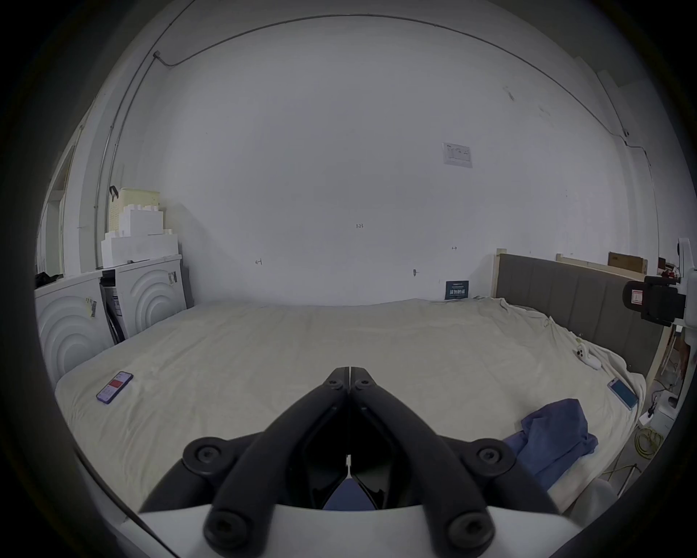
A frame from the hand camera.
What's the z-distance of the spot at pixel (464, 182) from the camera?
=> Maybe 1.100 metres.
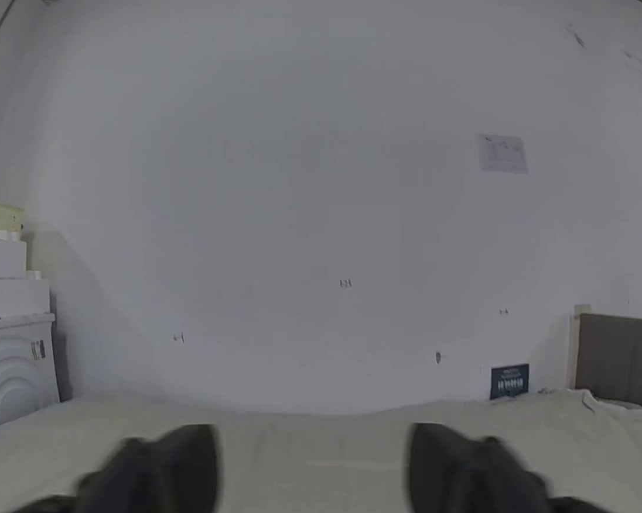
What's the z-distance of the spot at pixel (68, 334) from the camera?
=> Maybe 1.182 metres.
